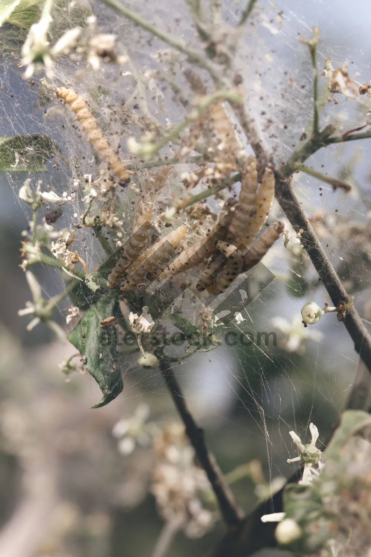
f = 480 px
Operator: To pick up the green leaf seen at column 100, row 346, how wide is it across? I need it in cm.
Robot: I'd put it at 0.8 centimeters.
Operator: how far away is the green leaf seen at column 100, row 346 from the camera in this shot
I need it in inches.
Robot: Around 3.5 inches.
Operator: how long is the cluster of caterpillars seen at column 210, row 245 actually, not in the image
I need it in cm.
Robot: My estimate is 2.8 centimeters.
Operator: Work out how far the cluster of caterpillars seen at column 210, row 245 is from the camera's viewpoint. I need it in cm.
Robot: The camera is 7.5 centimeters from the cluster of caterpillars seen at column 210, row 245.
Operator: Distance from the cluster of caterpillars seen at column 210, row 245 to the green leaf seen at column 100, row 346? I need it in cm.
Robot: approx 2.9 centimeters
